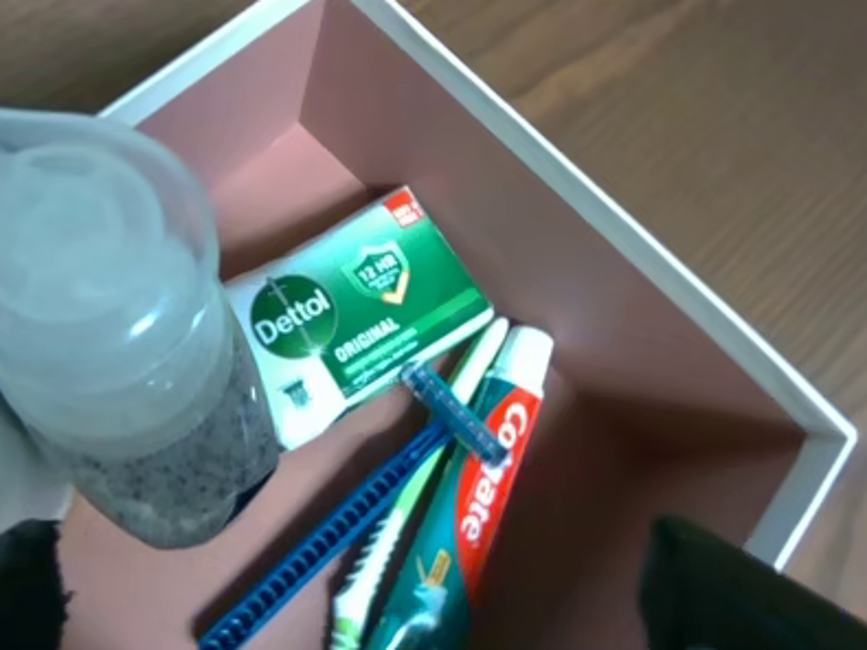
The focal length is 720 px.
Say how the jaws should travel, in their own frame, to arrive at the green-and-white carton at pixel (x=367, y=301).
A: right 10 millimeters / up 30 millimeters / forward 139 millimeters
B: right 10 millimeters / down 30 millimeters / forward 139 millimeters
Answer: B: right 10 millimeters / down 30 millimeters / forward 139 millimeters
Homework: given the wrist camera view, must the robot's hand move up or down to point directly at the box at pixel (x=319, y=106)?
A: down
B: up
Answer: B: up
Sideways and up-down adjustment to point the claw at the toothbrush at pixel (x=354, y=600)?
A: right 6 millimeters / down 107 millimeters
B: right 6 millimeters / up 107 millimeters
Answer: A: right 6 millimeters / down 107 millimeters
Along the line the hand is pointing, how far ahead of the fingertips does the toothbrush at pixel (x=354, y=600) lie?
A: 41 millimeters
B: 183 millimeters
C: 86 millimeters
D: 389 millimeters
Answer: C: 86 millimeters
